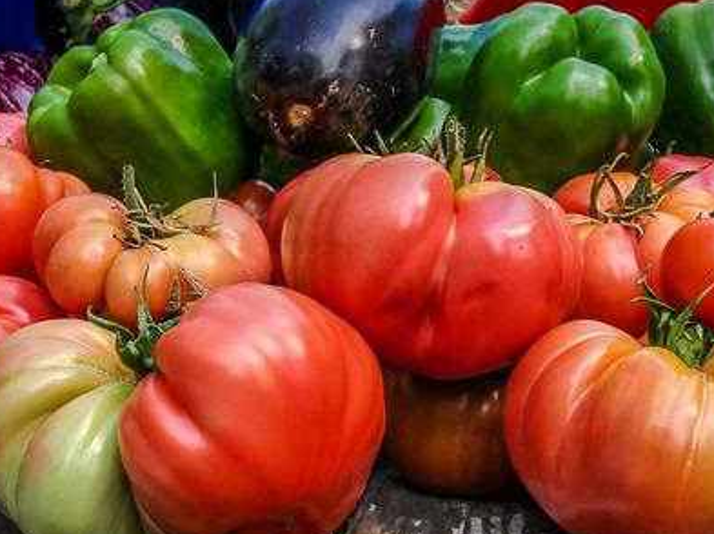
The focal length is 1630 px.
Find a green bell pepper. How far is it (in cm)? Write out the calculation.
Position in the image: (144, 109)
Endpoints: (31, 102), (240, 118)
Apparent span = sqrt((240 - 31)^2 + (118 - 102)^2) = 210 px
True span: about 9.0 cm
Distance from the camera = focal length * true span / apparent span = 1630 * 9.0 / 210 = 69.9 cm
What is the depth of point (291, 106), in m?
0.664
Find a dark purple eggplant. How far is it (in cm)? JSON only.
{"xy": [340, 46], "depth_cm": 66.7}
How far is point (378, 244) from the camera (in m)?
0.519
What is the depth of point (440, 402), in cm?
55.3
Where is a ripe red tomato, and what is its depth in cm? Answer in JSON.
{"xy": [684, 438], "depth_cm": 48.7}
